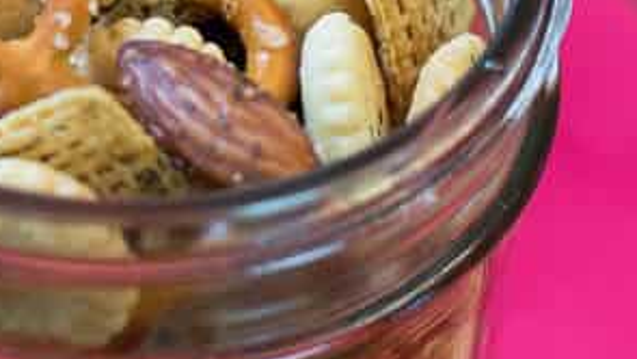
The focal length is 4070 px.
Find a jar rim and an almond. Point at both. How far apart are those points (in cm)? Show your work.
Jar rim: at (258, 213), depth: about 30.3 cm
Almond: at (212, 115), depth: about 31.1 cm
Gap in the image plane: about 0.8 cm
Depth gap = 31.1 - 30.3 = 0.8 cm
Total distance = sqrt(gap in the image plane^2 + depth gap^2) = sqrt(0.8^2 + 0.8^2) = 1.1 cm
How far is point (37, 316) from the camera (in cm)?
30.7
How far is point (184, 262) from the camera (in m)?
0.30
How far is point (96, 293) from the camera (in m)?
0.31
